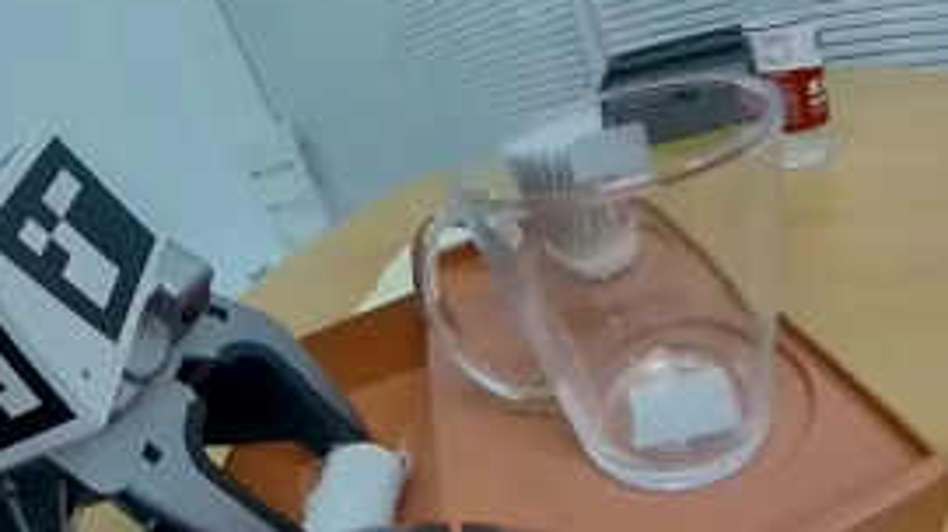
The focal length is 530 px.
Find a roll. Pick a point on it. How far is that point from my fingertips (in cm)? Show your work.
Where the fingertips would meet: pixel (433, 522), depth ≈ 10.7 cm
Roll: pixel (358, 488), depth ≈ 23.1 cm
Forward = object depth - fingertip depth = 23.1 - 10.7 = 12.4 cm
Right of the fingertips ≈ -4.3 cm
Down from the fingertips ≈ 4.6 cm
Straight-line distance = sqrt(forward^2 + right^2 + down^2) = sqrt(12.4^2 + (-4.3)^2 + 4.6^2) = 13.9 cm
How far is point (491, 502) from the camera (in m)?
0.160
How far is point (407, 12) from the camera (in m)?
1.110
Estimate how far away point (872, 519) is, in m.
0.101
